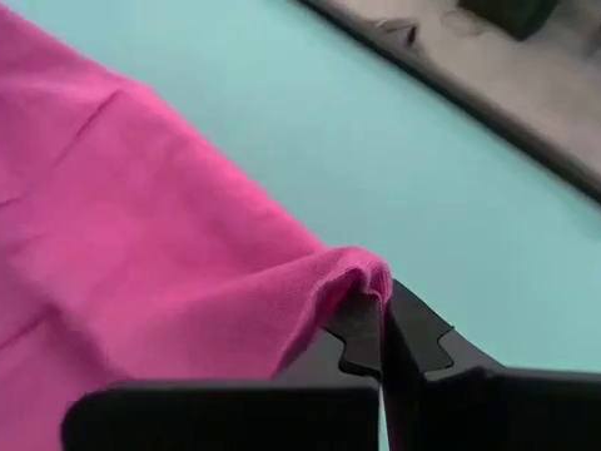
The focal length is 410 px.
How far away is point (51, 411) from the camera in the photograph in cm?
16.4

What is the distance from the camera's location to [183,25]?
0.432 metres

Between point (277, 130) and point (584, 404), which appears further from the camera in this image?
point (277, 130)

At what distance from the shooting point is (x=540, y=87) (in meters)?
1.985

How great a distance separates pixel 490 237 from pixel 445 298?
8.1cm

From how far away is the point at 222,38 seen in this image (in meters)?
0.432

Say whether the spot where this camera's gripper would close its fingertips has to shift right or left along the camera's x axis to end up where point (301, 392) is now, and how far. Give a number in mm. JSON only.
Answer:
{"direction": "left", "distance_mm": 19}

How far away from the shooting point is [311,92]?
40.8cm

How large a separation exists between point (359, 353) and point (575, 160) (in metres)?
0.428

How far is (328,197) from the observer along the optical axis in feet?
1.117

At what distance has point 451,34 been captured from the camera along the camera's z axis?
6.928ft

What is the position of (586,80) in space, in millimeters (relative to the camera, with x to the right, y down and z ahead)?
(1562, -790, 2098)

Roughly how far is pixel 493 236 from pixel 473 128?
0.450 ft

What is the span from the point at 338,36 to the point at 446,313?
0.337 meters

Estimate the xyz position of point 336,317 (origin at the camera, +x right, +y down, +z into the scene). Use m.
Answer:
(0.007, 0.018, 0.079)

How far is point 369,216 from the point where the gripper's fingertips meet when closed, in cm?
23.3

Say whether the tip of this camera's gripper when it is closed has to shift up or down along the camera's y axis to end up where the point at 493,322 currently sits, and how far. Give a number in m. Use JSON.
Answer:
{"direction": "down", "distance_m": 0.054}

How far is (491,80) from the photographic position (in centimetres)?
193.8

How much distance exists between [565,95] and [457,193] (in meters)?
2.116

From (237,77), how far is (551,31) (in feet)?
8.854

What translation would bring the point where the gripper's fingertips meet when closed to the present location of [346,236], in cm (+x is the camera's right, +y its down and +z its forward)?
(1.8, -1.1, 21.3)

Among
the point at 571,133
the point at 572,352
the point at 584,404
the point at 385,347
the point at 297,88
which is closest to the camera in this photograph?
the point at 584,404

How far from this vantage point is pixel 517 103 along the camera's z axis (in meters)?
1.864

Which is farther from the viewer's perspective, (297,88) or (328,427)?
(297,88)

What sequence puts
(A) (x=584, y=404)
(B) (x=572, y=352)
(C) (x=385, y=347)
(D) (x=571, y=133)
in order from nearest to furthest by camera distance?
1. (A) (x=584, y=404)
2. (C) (x=385, y=347)
3. (B) (x=572, y=352)
4. (D) (x=571, y=133)

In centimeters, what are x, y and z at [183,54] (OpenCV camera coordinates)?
(-11.4, -16.7, 40.8)
